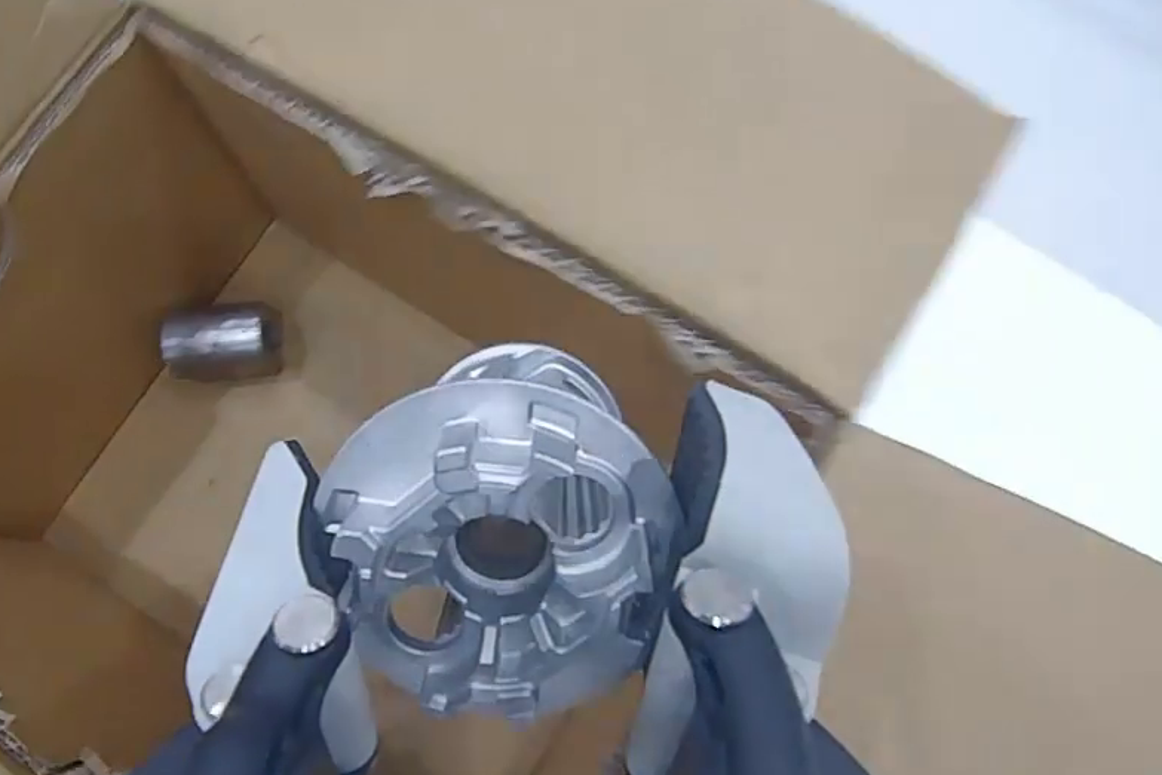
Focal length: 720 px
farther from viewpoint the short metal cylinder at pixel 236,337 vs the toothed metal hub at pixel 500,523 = short metal cylinder
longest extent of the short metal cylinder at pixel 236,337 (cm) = 6.2
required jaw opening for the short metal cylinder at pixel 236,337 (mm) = 38
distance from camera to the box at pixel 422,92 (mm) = 244
